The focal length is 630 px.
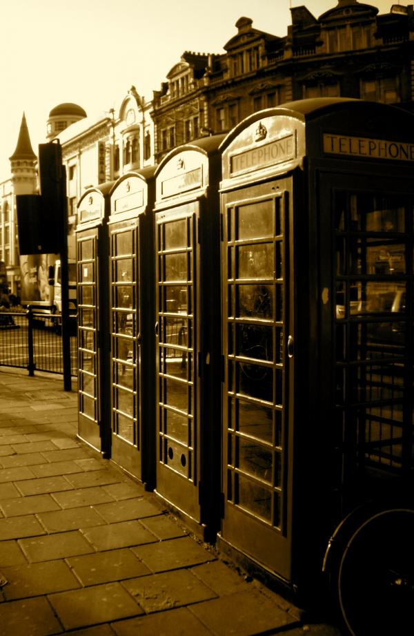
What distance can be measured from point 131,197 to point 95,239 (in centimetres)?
97

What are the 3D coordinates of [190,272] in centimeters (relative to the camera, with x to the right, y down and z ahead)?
(-12, -31, 436)

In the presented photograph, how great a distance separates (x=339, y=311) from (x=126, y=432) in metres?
2.93

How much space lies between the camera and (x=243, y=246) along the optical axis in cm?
377

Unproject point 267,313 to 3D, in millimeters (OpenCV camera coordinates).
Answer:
(340, -23, 3572)

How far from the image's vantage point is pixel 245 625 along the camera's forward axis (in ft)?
10.4

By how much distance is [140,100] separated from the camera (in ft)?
149

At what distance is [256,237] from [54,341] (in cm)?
1107

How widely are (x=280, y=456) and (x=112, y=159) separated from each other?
4657cm

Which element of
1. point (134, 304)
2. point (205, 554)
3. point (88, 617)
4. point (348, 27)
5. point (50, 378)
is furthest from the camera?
point (348, 27)

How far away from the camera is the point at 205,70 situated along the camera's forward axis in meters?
42.5

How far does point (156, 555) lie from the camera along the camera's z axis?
13.1 ft

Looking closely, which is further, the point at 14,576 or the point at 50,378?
the point at 50,378

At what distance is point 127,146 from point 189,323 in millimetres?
43818

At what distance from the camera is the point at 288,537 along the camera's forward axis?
335 centimetres

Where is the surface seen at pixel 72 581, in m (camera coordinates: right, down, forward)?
(-0.77, 1.50, 3.62)

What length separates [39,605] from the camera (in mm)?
3330

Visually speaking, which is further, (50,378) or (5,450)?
(50,378)

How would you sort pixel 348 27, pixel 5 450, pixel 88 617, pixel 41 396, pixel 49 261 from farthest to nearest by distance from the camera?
pixel 348 27
pixel 49 261
pixel 41 396
pixel 5 450
pixel 88 617

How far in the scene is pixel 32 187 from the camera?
2763 inches

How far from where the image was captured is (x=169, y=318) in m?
4.79

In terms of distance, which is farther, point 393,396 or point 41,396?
point 41,396

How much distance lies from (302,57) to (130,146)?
1473 centimetres
